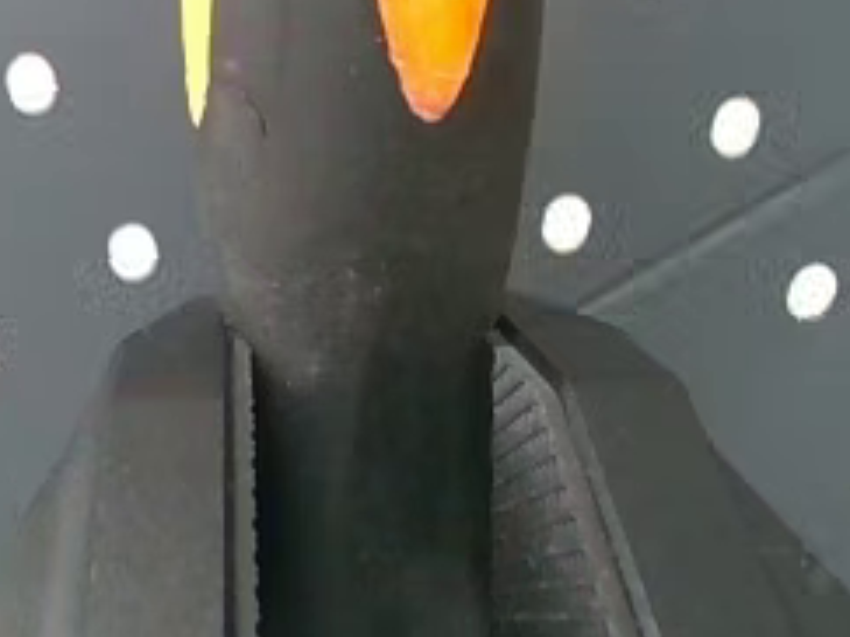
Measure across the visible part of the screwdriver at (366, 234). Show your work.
True size ≈ 1.9 cm
Edge pixels: (208, 234), (512, 234)
Size in the image = 512 − 208 = 304 px
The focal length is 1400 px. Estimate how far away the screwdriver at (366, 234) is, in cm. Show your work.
Distance from the camera = focal length × true size / size in the image = 1400 × 1.9 / 304 = 8.8 cm
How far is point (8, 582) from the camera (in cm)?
7.1
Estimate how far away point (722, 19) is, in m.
0.160
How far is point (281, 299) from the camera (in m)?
0.085
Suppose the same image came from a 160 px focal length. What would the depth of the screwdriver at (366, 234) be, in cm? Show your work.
Distance from the camera = focal length × true size / size in the image = 160 × 1.9 / 304 = 1.0 cm
